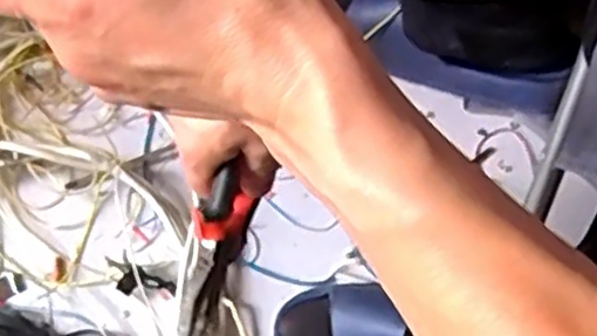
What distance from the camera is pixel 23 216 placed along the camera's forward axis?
72.0 centimetres

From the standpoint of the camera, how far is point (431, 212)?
229 millimetres

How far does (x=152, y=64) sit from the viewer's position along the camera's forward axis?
0.256m

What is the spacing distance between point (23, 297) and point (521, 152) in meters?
0.502

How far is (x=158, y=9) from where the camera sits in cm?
24.5

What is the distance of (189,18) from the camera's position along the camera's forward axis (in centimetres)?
24.7

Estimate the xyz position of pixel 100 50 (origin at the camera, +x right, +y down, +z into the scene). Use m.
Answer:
(-0.065, -0.039, 0.257)

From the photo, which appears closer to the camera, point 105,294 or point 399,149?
point 399,149

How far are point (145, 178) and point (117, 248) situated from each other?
0.244 ft

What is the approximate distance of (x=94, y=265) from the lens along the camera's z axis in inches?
27.98

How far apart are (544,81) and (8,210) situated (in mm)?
510

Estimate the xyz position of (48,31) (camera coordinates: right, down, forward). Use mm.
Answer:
(-84, -46, 260)

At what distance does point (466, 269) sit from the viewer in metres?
0.226

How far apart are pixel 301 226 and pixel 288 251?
0.090ft

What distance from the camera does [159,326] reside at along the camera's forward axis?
707mm

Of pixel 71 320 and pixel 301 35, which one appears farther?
pixel 71 320

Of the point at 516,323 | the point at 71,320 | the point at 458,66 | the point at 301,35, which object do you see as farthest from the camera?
the point at 458,66

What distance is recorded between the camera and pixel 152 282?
692mm

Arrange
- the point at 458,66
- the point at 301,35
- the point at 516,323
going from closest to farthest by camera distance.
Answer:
1. the point at 516,323
2. the point at 301,35
3. the point at 458,66

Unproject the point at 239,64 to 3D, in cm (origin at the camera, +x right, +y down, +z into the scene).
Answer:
(-1.9, -3.3, 25.1)

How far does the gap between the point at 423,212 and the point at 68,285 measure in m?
0.538

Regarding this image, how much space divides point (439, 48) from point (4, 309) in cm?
45.7
